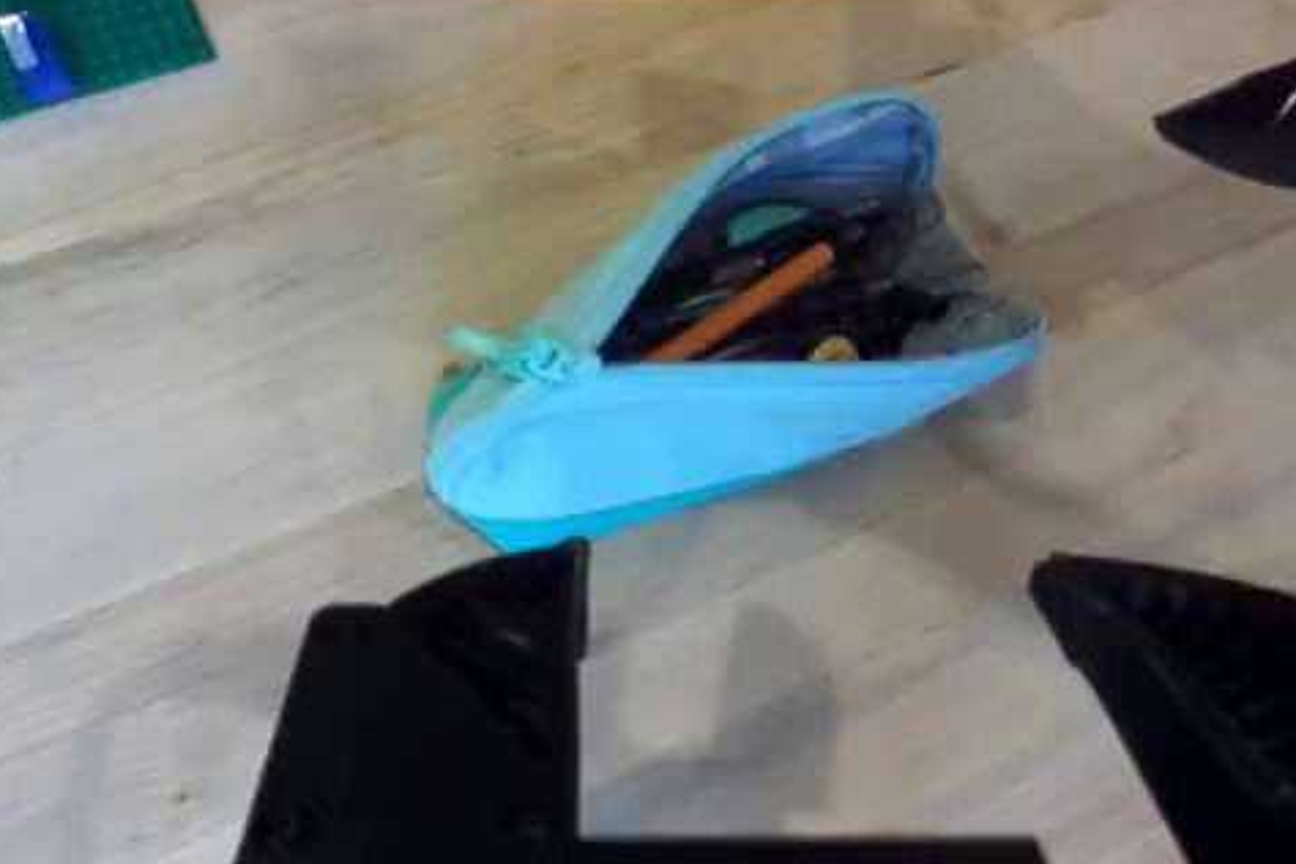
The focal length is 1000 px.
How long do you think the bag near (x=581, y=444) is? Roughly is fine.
228 millimeters
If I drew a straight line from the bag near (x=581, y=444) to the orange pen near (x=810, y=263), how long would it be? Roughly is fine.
122 millimeters
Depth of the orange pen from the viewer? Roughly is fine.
385 millimeters
